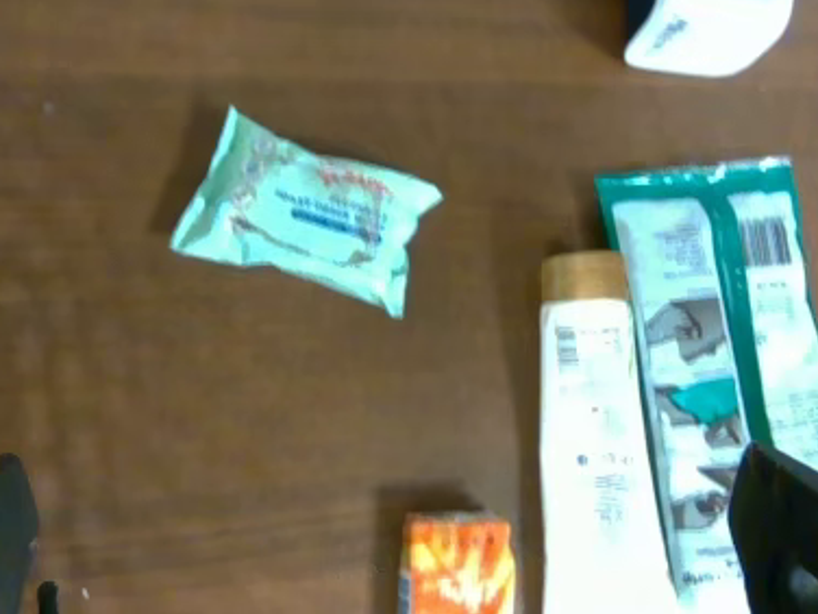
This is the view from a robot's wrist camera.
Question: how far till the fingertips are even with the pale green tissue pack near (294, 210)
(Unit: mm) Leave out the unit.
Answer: 266

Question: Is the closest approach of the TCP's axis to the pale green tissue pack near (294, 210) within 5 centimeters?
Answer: No.

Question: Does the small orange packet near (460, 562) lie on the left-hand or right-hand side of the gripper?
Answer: right

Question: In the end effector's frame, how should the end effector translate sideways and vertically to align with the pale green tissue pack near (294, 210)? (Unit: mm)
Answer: left: 49, then down: 75

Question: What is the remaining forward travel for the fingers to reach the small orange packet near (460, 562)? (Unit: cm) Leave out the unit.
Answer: 17.9

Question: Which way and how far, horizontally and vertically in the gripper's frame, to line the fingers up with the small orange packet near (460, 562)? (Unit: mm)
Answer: right: 37, then down: 233

